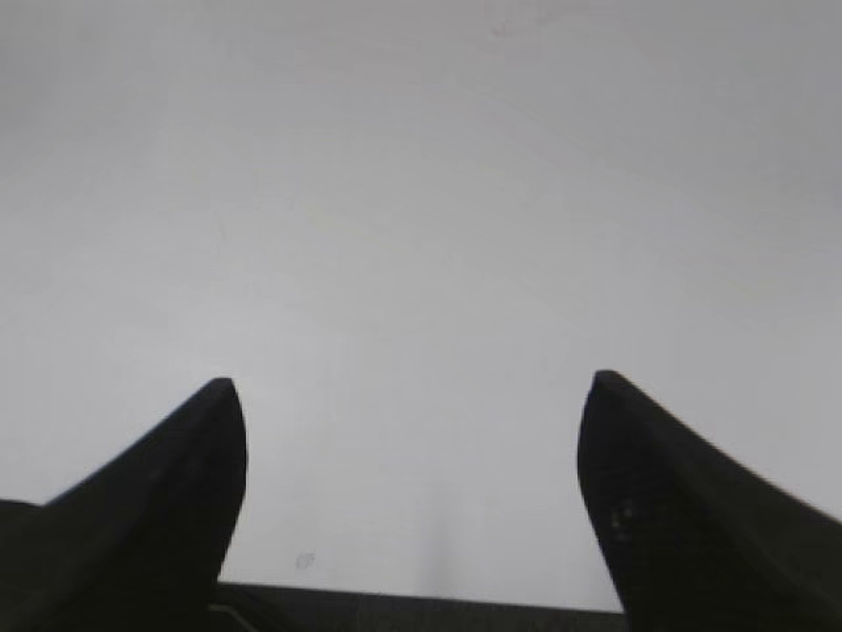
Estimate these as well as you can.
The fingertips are 17.0 centimeters off the table.
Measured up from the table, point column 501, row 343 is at 0.0 centimeters.
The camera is 29.2 centimeters above the table.
